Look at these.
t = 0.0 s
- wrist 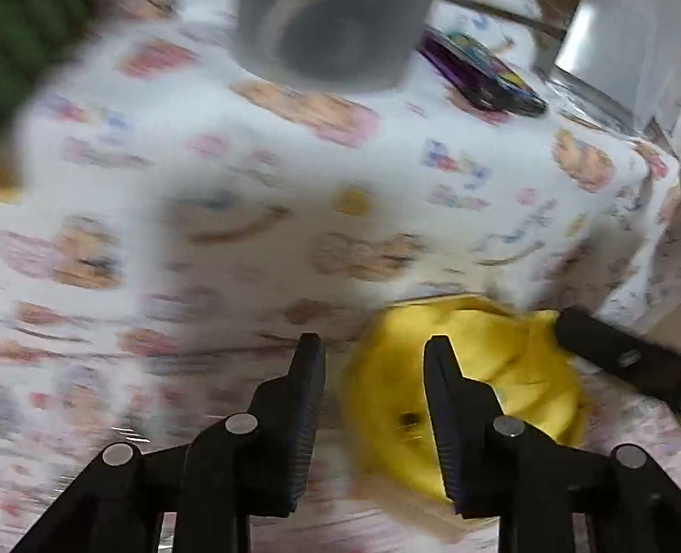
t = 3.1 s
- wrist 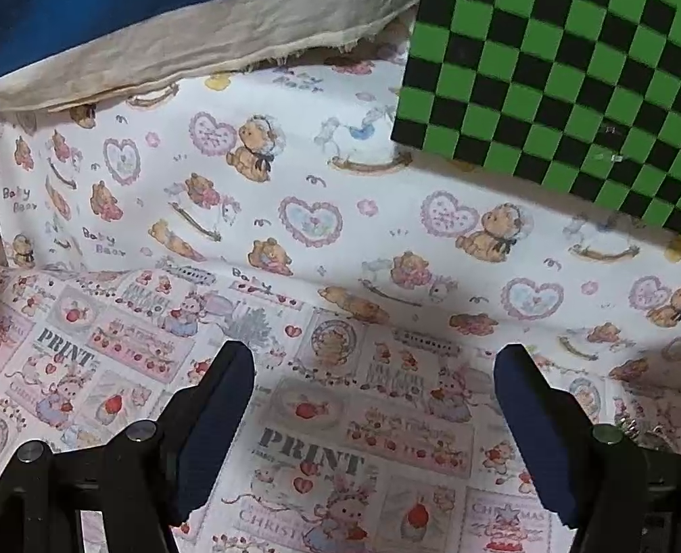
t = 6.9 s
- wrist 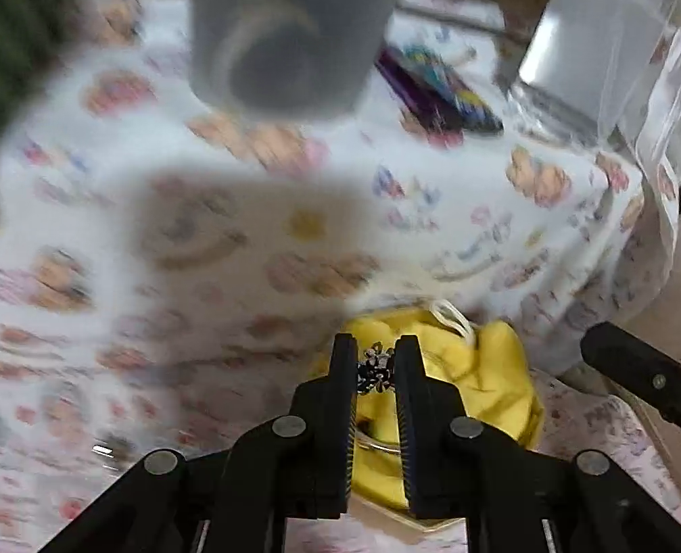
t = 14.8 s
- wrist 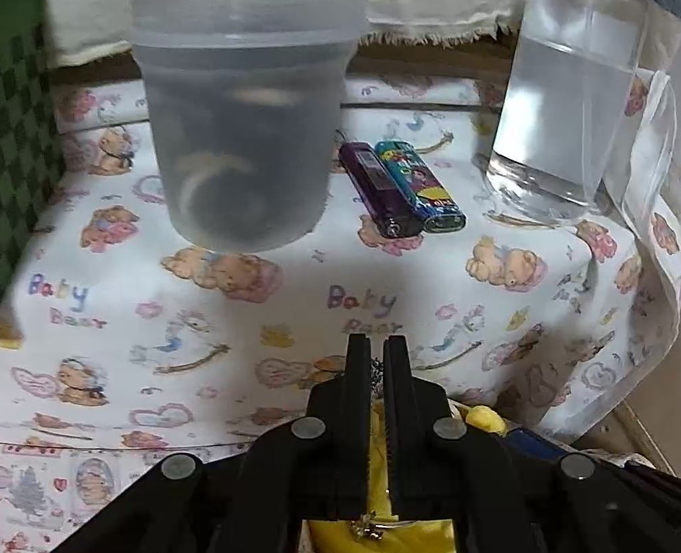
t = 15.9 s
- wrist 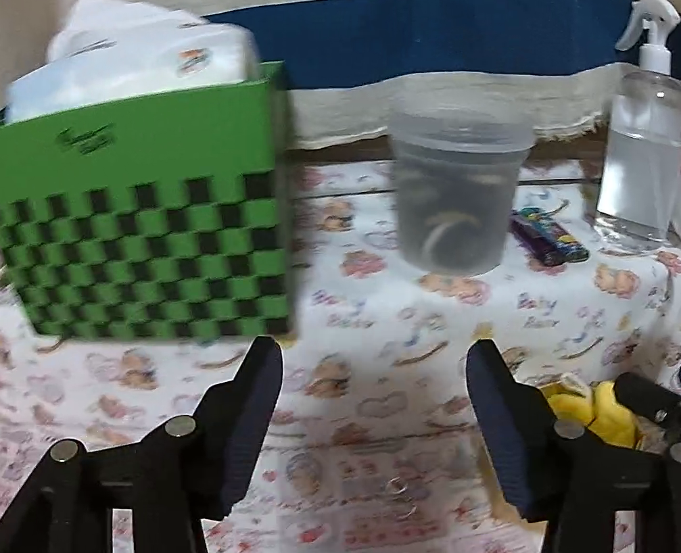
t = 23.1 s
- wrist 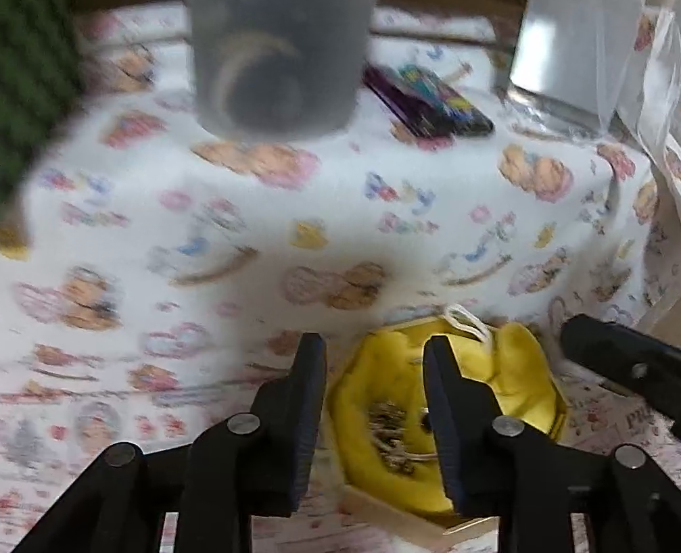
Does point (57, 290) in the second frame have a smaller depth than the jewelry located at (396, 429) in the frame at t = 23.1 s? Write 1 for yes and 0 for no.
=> 0
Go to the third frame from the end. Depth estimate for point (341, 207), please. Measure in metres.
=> 0.202 meters
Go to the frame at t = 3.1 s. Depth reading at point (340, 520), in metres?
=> 0.176 meters
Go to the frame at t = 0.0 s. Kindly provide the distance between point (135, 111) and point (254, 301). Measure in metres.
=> 0.102 meters
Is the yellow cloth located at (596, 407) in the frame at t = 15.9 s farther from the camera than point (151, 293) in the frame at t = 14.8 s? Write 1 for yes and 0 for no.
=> 1
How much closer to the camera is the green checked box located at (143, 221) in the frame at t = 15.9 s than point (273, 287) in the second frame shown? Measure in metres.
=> 0.096 meters
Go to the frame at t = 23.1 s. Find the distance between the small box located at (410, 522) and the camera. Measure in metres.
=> 0.155 meters
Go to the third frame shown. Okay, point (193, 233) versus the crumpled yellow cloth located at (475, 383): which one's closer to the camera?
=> point (193, 233)
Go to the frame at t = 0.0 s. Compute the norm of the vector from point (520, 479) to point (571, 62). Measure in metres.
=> 0.232 meters
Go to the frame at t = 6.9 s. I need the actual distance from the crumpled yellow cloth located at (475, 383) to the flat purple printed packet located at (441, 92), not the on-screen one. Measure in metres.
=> 0.156 meters
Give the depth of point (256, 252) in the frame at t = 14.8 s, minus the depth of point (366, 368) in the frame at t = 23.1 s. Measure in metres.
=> -0.045 meters
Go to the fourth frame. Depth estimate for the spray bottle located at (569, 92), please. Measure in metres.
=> 0.186 meters
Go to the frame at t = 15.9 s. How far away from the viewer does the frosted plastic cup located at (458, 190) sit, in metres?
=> 0.237 meters
